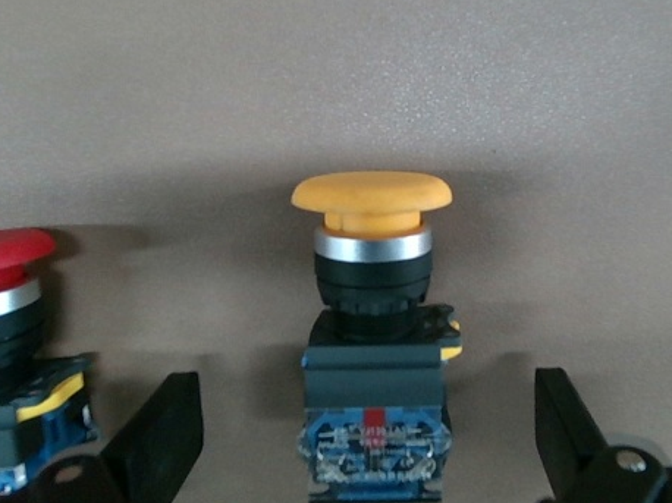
In the real world, the longest dimension of the yellow button is about 0.039 m.
